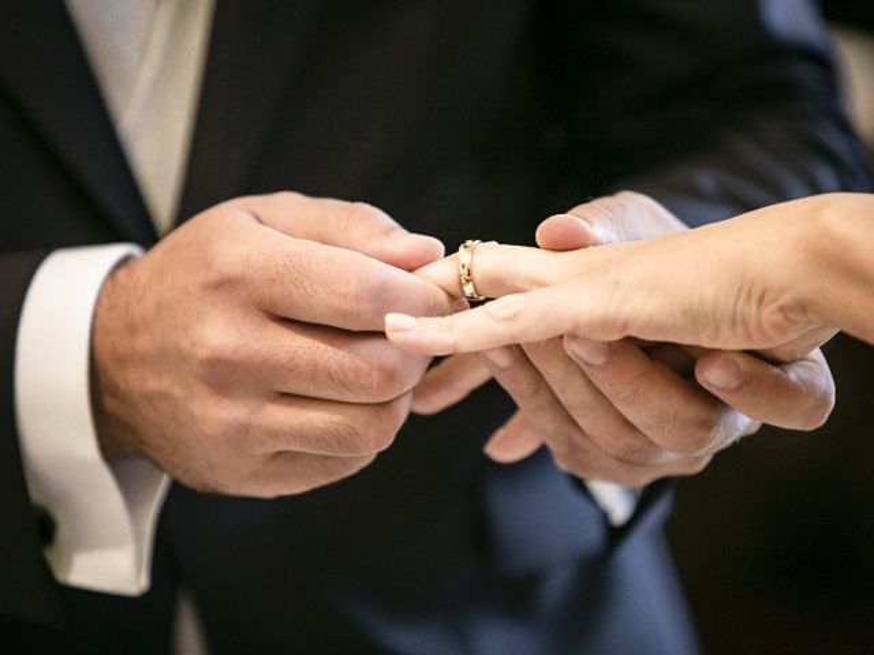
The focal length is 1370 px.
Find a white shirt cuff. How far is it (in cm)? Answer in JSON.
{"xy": [70, 435], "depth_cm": 49.0}
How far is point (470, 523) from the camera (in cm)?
58.7
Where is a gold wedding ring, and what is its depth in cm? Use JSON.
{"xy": [469, 269], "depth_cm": 45.6}
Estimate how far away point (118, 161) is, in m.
0.526
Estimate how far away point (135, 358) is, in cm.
47.2
